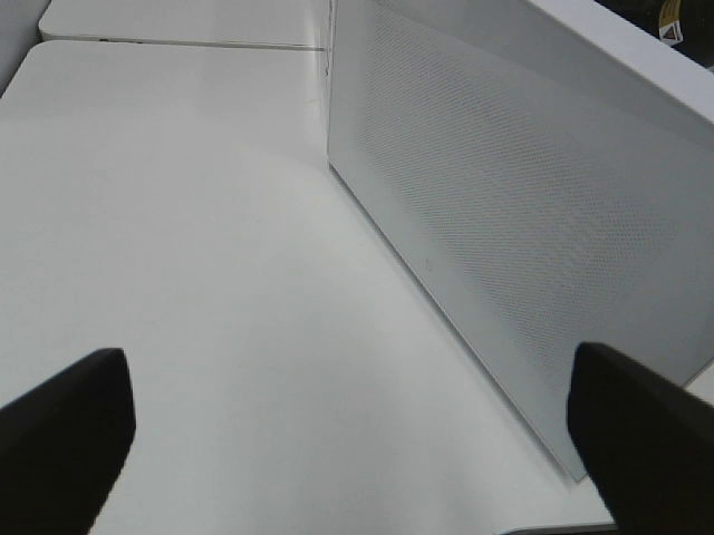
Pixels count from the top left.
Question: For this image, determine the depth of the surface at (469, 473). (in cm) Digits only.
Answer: 35.5

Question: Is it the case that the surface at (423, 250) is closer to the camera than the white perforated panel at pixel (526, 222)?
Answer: no

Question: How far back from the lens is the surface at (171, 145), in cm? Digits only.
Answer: 54.7

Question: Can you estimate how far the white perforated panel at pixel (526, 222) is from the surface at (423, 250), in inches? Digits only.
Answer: 5.0

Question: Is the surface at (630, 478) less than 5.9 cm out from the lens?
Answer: no

